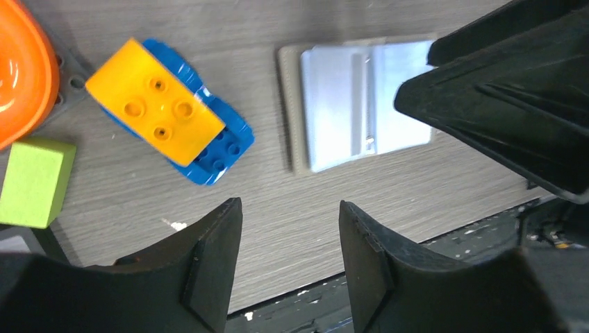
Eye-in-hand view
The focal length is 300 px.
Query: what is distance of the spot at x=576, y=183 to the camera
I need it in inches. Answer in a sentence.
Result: Looking through the camera, the spot at x=576, y=183 is about 4.4 inches away.
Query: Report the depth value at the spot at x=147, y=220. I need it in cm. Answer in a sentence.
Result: The spot at x=147, y=220 appears at a camera distance of 23.0 centimetres.
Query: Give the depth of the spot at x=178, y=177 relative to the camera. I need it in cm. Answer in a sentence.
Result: From the viewpoint of this photo, the spot at x=178, y=177 is 23.0 centimetres away.
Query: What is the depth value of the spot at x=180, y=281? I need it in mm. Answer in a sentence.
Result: The estimated depth of the spot at x=180, y=281 from the camera is 69 millimetres.
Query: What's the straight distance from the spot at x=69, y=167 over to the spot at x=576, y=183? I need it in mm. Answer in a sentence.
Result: The spot at x=69, y=167 and the spot at x=576, y=183 are 269 millimetres apart.
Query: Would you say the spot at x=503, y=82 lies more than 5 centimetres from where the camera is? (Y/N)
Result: Y
